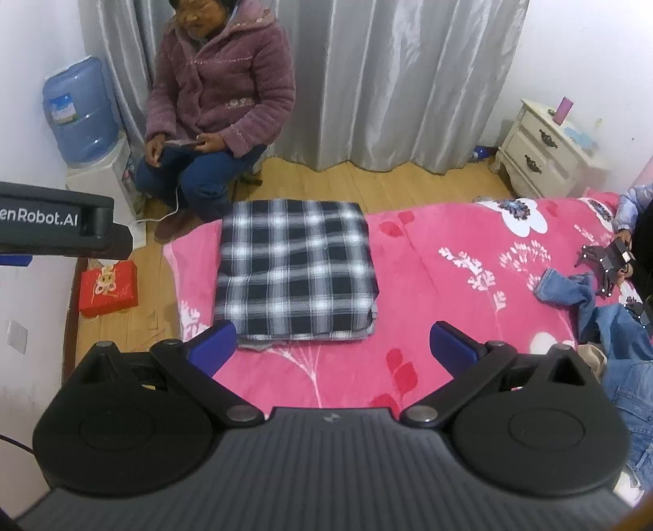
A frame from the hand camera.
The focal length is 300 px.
**closest to cam between the purple padded jacket at (223, 82) and the spot at pixel (478, 306)?**
The spot at pixel (478, 306).

**Guess how far the cream nightstand at (547, 151) is from the lens.**
123.2cm.

**ok so the black-and-white plaid garment at (296, 272) and the pink flowered blanket at (445, 286), which one is further away from the camera in this shot**
The pink flowered blanket.

**Where along the depth axis is the spot at pixel (105, 335), counting from the camera?**
85.9cm.

